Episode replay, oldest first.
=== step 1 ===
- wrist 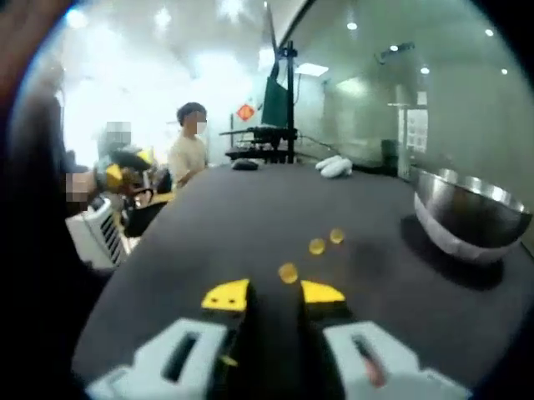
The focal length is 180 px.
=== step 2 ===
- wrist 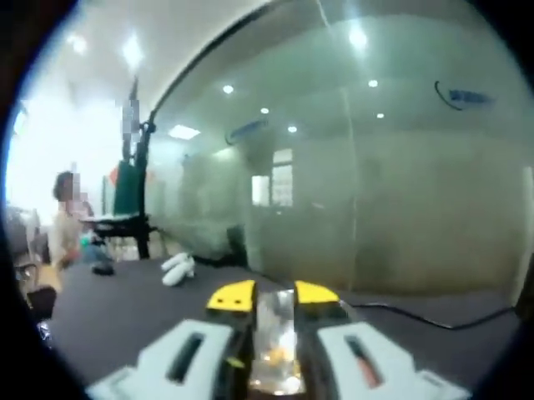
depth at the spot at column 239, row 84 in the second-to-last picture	3.35 m
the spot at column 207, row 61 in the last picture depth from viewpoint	0.98 m
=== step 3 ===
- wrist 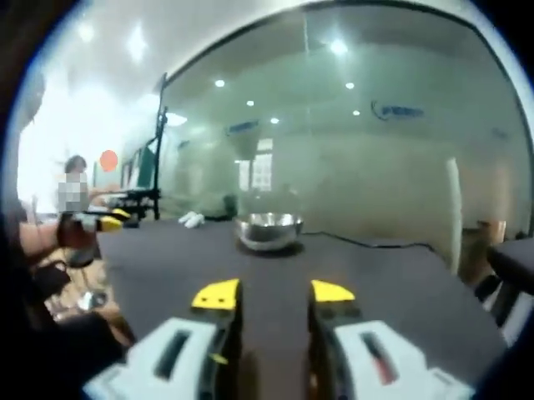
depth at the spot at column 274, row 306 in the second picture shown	0.24 m
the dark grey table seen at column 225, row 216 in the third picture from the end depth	0.25 m
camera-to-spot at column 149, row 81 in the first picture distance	2.77 m
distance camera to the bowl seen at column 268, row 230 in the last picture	0.42 m
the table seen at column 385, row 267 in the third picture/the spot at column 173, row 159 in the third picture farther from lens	the spot at column 173, row 159 in the third picture
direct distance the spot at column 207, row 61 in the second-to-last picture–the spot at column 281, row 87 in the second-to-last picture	1.00 m
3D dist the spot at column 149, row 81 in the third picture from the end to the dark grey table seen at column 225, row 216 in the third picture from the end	5.09 m
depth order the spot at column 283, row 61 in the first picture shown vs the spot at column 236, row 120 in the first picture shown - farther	the spot at column 236, row 120 in the first picture shown
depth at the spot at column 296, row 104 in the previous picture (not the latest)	0.52 m
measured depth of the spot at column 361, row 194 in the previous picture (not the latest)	0.42 m
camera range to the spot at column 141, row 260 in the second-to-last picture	0.55 m
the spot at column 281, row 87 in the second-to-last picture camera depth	0.56 m
